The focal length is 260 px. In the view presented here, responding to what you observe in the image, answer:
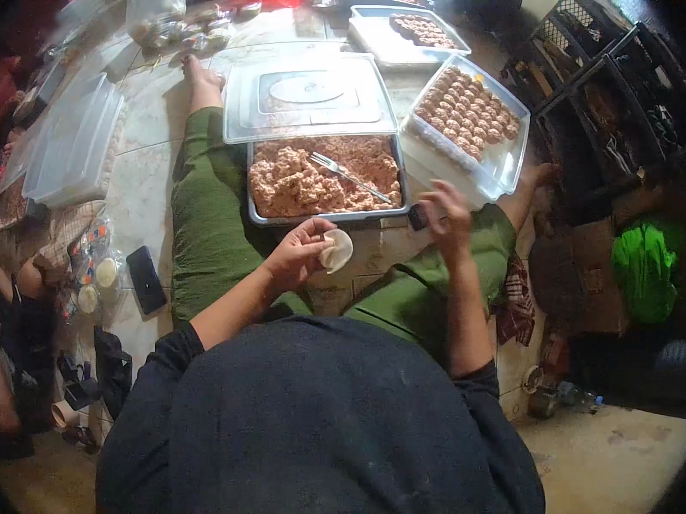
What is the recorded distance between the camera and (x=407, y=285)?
1.622ft

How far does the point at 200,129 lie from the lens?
1.571 ft

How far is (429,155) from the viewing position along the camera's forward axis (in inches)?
21.13

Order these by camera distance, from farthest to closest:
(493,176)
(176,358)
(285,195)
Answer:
(493,176)
(285,195)
(176,358)

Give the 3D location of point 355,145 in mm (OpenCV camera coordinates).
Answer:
(28, -236, 522)

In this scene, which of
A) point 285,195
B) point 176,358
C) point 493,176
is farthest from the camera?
point 493,176

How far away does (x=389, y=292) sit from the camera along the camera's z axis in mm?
497

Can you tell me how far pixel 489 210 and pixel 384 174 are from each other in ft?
1.011

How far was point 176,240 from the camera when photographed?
0.412 metres

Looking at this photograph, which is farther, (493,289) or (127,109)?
(127,109)

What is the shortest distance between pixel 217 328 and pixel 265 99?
453 mm

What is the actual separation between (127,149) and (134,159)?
0.055m

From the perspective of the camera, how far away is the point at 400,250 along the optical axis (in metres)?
0.602

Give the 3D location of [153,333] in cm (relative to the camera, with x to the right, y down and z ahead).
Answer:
(-45.7, 18.8, 49.8)

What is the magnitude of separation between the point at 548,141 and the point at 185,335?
1.184 metres

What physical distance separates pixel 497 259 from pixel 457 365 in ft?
0.833

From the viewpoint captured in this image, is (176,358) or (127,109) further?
(127,109)

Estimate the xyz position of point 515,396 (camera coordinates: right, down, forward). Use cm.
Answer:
(55.2, 43.8, 61.7)

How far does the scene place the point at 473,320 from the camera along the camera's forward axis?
1.203 feet

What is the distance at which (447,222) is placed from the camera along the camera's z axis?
39.2 cm

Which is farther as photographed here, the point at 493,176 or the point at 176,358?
the point at 493,176

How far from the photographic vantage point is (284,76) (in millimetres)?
482

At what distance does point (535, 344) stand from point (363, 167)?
717 mm
